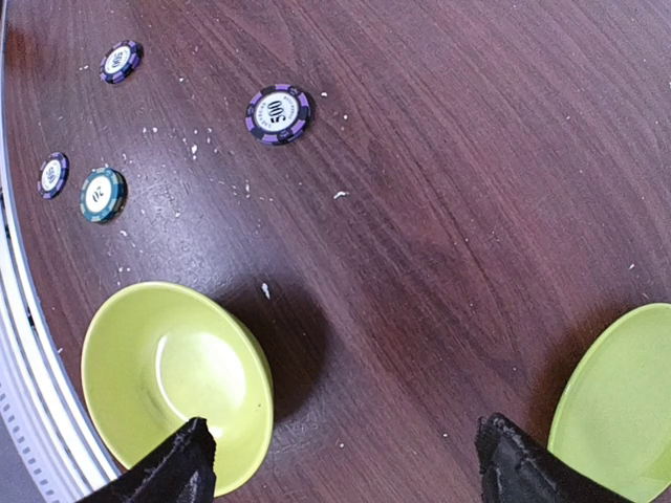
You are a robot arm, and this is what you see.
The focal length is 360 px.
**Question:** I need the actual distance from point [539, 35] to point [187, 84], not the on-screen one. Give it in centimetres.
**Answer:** 25.9

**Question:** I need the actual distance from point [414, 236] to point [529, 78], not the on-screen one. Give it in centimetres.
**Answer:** 13.8

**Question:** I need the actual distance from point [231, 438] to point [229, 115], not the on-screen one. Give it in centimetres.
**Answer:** 19.8

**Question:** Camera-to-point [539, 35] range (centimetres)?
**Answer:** 19.9

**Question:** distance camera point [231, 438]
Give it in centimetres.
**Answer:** 17.7

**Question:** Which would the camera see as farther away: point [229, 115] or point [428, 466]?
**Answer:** point [229, 115]

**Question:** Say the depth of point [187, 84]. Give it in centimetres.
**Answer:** 22.0

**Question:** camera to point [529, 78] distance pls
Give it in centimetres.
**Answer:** 19.7

